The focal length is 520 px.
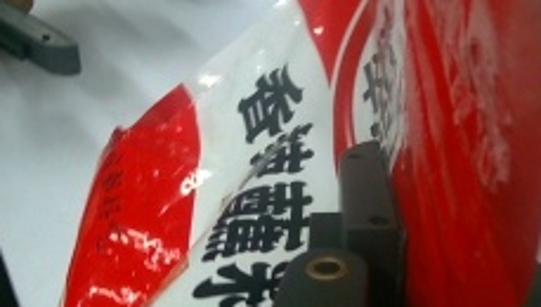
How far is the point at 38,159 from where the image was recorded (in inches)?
10.22

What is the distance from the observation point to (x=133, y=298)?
16.9 centimetres

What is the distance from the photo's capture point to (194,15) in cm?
29.8

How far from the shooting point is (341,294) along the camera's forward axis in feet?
0.21

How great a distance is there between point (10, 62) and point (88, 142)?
117 millimetres

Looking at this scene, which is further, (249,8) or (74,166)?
(249,8)

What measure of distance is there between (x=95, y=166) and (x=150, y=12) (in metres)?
0.12

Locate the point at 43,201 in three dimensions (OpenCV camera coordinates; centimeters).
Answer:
(-9.7, 2.1, 23.8)

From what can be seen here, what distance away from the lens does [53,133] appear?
0.886 feet

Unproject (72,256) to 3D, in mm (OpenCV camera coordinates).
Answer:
(-73, 38, 203)

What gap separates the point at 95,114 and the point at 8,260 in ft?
0.26

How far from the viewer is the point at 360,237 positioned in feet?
0.25

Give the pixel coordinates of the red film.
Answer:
[457, 76]

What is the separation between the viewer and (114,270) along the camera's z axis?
177 mm

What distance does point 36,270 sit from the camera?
8.37 inches

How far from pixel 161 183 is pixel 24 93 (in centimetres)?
15.3
